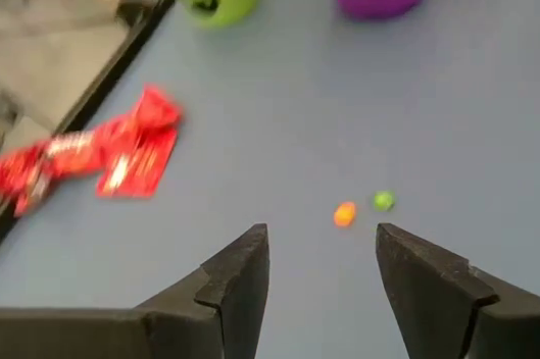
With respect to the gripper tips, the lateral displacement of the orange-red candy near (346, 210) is 32 mm to the right.
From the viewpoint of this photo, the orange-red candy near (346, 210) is 255 mm away.
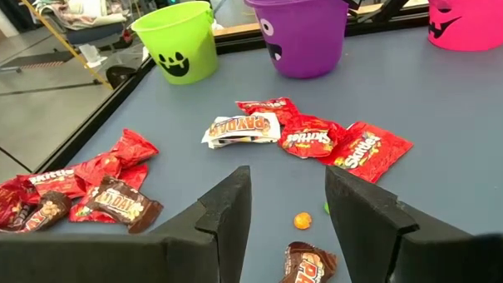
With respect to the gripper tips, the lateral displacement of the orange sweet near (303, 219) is 26 mm to the right.
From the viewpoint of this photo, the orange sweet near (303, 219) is 248 mm away.
